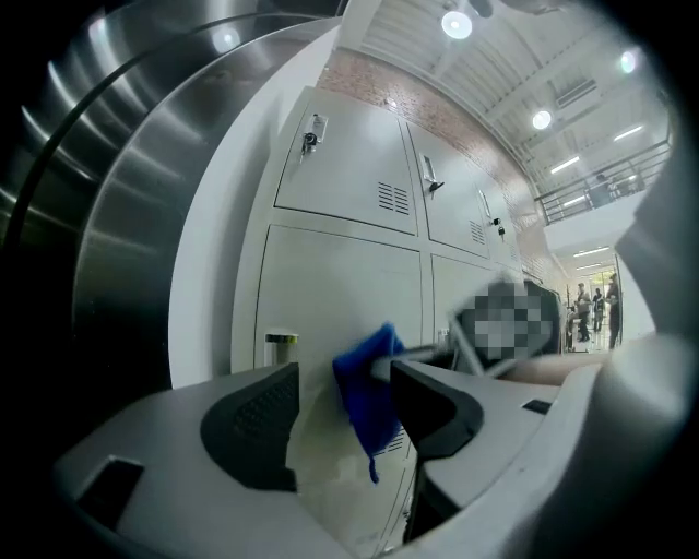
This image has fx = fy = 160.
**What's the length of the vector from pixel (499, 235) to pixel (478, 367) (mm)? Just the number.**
591

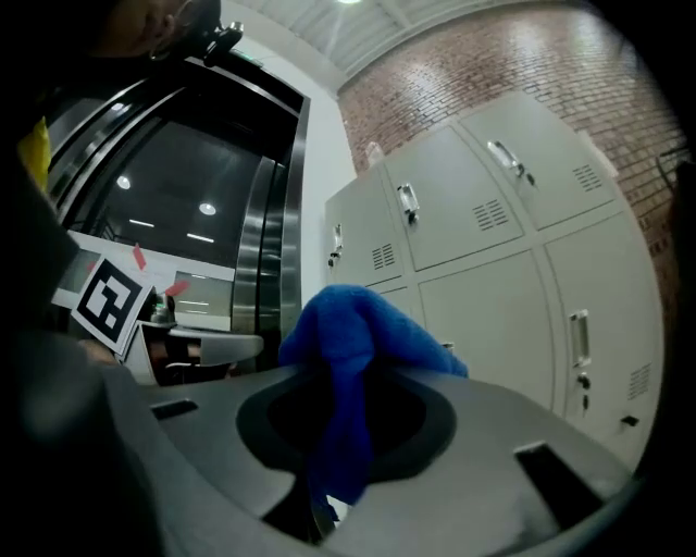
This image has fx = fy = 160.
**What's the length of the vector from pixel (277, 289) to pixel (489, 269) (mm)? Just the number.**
550

